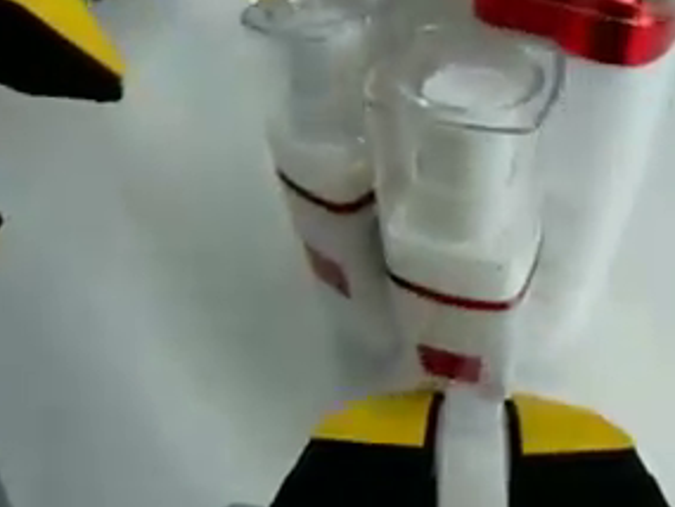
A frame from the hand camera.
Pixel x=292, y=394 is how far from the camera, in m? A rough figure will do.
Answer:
That's 0.17 metres.
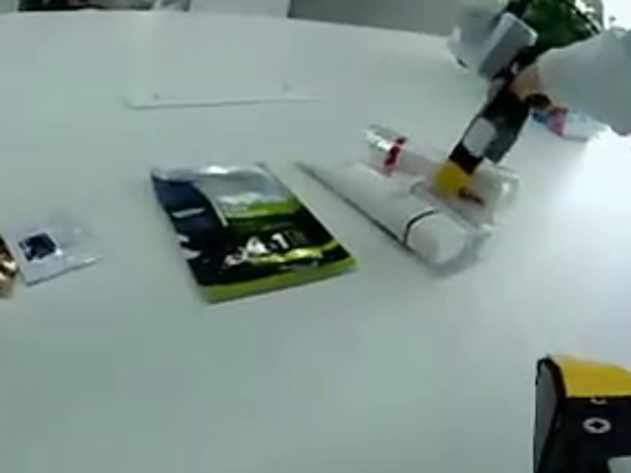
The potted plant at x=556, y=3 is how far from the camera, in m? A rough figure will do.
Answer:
That's 0.84 metres.
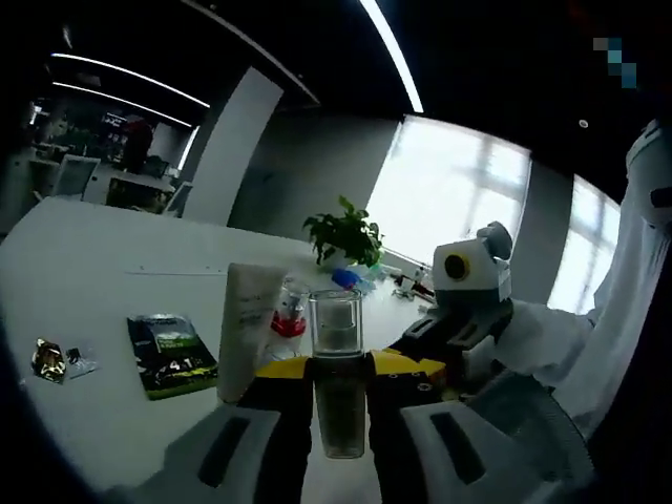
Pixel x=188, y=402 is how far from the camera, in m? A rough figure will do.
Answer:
That's 0.16 metres.
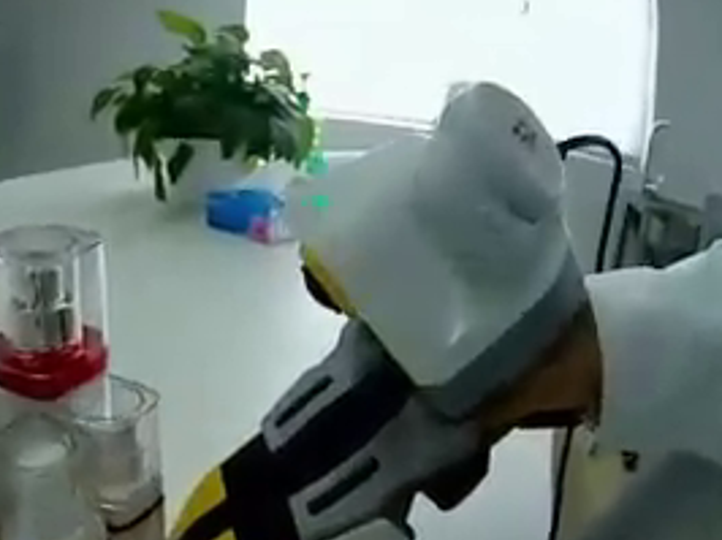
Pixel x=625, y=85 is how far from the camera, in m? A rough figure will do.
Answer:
That's 2.16 metres.
